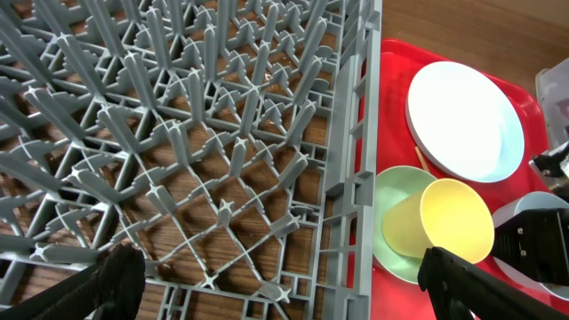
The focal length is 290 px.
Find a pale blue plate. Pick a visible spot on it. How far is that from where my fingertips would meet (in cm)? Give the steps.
Where the fingertips would meet: pixel (282, 262), depth ≈ 9.5 cm
Pale blue plate: pixel (462, 120), depth ≈ 41.4 cm
Ahead = object depth - fingertip depth = 41.4 - 9.5 = 31.9 cm
Right of the fingertips ≈ 25.7 cm
Down from the fingertips ≈ -9.2 cm
Total distance = √(ahead² + right² + down²) = √(31.9² + 25.7² + (-9.2)²) = 42.0 cm
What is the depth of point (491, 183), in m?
0.391
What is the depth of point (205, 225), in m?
0.290
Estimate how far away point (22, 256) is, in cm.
23.3
